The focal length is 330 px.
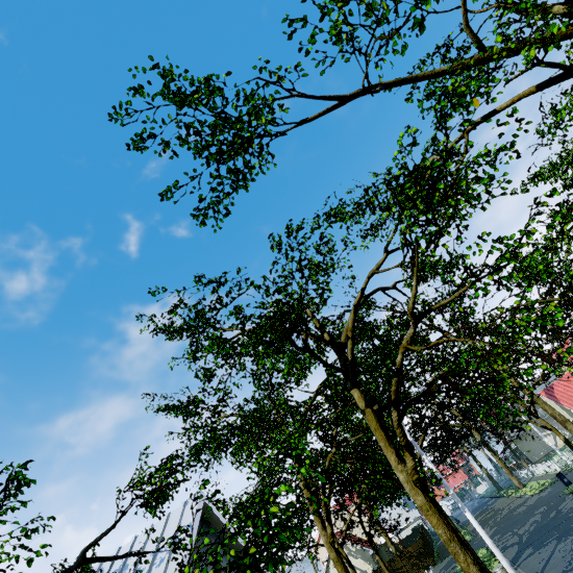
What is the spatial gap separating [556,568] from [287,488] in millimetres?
20307

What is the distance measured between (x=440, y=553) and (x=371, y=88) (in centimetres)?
4614

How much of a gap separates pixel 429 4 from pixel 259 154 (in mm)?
5510

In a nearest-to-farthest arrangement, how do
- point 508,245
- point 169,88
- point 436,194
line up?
point 508,245, point 436,194, point 169,88

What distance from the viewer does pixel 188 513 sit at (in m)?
7.22

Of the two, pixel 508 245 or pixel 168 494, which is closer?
pixel 168 494

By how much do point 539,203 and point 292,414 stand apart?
64.0 ft

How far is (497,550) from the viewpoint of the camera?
50.4 ft

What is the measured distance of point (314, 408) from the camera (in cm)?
1334

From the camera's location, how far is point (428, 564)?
33549 millimetres

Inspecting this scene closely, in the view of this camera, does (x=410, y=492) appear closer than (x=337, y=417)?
Yes

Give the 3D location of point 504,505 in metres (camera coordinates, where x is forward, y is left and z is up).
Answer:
(39.42, -24.76, -24.95)

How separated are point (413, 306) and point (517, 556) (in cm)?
2148

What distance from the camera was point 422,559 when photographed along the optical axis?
33838mm

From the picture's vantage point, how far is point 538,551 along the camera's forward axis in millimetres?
18550

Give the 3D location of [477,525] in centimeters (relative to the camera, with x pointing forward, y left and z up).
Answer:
(1597, -881, -1106)

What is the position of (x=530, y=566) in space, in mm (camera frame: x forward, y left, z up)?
(17301, -12109, -13907)

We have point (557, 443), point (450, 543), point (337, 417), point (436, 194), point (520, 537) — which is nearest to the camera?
point (436, 194)

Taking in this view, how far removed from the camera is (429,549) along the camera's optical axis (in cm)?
3614

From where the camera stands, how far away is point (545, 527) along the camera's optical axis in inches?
853

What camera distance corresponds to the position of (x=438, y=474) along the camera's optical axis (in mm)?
17387

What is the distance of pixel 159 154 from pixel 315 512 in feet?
28.2

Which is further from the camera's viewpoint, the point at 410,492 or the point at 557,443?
the point at 557,443
